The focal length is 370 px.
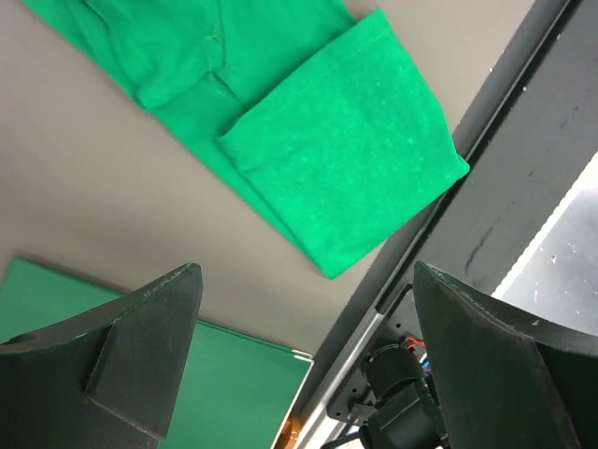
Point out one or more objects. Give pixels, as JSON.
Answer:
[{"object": "darker green mat", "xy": [188, 375]}]

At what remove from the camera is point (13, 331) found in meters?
0.329

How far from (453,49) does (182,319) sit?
13.29 inches

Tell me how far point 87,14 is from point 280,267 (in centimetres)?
27.0

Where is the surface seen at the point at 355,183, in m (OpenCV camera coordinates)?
(0.048, -0.039, 0.341)

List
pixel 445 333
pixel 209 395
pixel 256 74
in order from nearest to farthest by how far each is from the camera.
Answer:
pixel 445 333, pixel 256 74, pixel 209 395

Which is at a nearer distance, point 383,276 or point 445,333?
point 445,333

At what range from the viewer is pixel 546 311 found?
450mm

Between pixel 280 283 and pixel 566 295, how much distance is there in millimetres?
354

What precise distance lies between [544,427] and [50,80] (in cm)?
37.3

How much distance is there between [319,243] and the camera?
14.18 inches

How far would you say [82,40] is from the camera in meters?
0.286

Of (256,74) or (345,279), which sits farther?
(345,279)

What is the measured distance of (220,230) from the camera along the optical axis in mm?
359

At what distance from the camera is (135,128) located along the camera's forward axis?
316 millimetres

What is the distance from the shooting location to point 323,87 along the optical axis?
305 mm

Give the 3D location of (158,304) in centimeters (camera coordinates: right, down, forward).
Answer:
(-4.3, 2.3, 10.7)

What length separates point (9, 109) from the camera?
0.974ft
